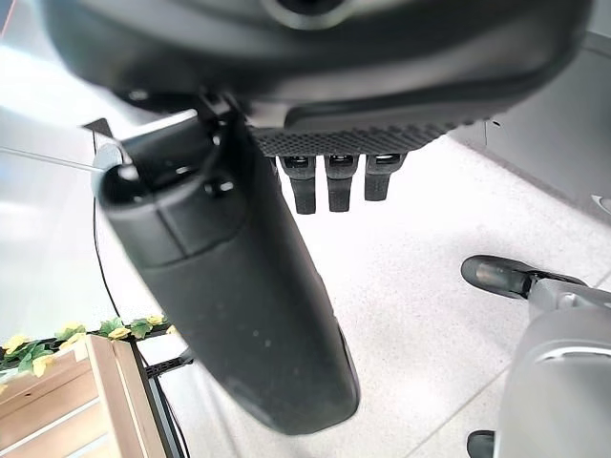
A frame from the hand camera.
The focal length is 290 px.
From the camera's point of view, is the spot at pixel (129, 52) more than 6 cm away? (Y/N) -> N.
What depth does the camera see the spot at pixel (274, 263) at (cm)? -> 7.1 cm or so.
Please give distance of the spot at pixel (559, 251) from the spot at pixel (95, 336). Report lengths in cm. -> My estimate is 87.3 cm.
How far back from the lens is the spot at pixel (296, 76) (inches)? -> 1.9 in from the camera.
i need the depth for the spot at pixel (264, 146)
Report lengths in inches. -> About 3.0 in.
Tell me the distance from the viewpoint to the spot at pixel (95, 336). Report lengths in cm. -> It's 55.5 cm away.
